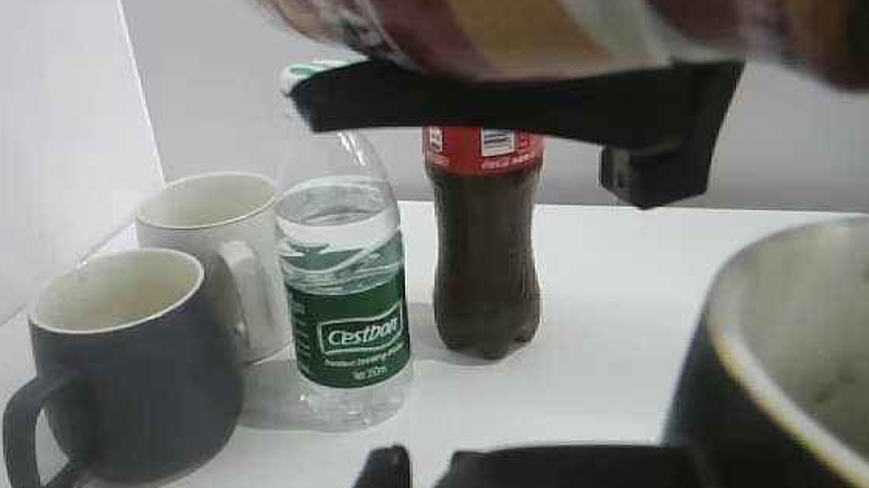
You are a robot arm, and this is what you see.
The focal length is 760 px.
Not the length, the width: how wide is the dark grey mug near 126,372, in mm? A rough figure will do. Answer in JSON.
Answer:
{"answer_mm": 102}
Which is closer to the camera if you compare the dark grey mug near 126,372 and the white mug near 217,249? Answer in JSON.
Answer:
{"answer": "dark grey mug"}
How far does the cola bottle lie from the point of view of this shot, in mm? A rough figure will do. Answer in JSON.
Answer:
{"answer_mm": 399}
Please determine how far apart the dark grey mug near 126,372 and the cola bottle near 484,240 are. Measure in mm. A rough figure will do. Answer in JSON.
Answer:
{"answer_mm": 187}
